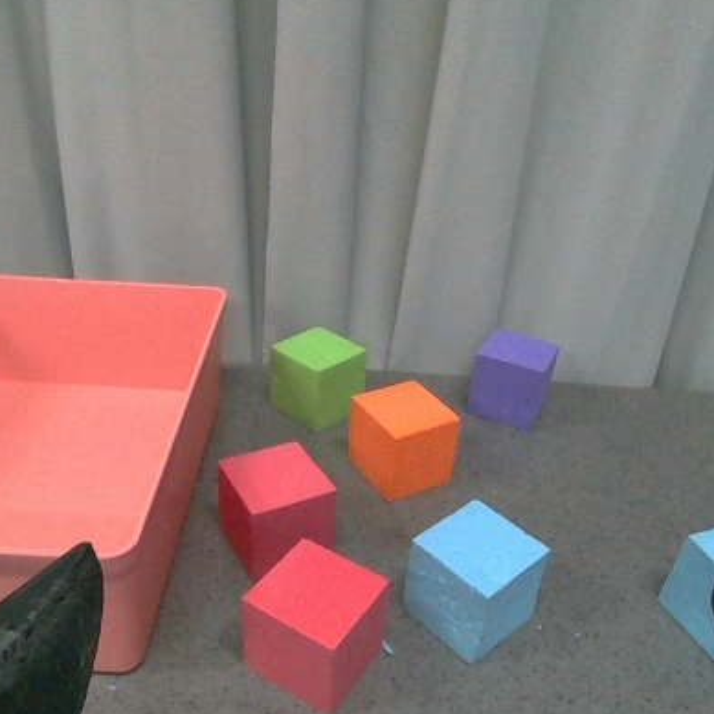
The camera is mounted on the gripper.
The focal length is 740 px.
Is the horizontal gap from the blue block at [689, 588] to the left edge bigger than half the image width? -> yes
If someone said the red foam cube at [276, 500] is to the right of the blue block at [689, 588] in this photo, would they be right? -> no
